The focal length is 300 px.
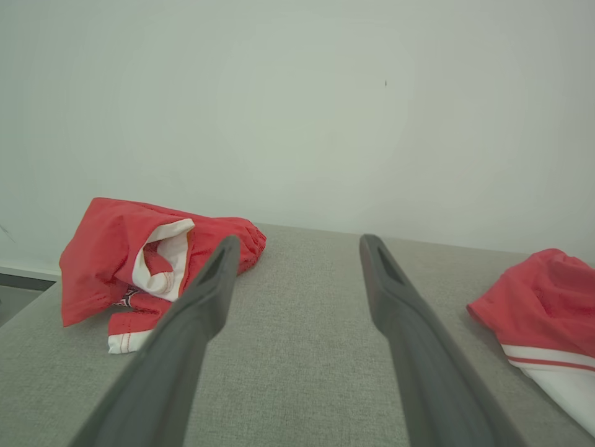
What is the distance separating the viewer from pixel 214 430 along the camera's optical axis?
0.205 meters

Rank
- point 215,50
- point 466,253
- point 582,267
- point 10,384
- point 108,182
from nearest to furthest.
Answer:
point 10,384 < point 582,267 < point 466,253 < point 215,50 < point 108,182

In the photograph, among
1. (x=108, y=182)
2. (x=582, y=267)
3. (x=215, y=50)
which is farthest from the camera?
(x=108, y=182)

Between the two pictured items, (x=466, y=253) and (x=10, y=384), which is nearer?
(x=10, y=384)

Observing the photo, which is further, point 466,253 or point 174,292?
point 466,253

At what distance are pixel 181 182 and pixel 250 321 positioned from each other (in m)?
0.471

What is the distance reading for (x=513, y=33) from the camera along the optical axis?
54.1 cm

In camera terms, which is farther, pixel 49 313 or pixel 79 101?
pixel 79 101

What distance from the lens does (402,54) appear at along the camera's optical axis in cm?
56.4

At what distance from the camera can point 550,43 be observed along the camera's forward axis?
0.541 m

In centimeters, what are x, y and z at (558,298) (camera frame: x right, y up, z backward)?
(25.5, -7.3, -28.3)

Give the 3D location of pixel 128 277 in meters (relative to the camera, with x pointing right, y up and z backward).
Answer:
(-0.148, -0.047, -0.260)

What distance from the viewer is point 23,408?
20.8 cm

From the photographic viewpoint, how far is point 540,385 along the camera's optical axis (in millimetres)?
245

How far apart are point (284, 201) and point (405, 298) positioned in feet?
1.969

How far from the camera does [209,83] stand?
0.599 m

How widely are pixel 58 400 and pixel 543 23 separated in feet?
2.815

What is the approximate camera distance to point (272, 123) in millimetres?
619

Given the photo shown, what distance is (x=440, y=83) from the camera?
1.894 feet

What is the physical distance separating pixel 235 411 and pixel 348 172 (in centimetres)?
51.9

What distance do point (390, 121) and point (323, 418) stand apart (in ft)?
1.793

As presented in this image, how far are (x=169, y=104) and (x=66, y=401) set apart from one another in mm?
556

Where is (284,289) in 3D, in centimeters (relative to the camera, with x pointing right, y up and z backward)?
(-1.4, -7.6, -34.6)
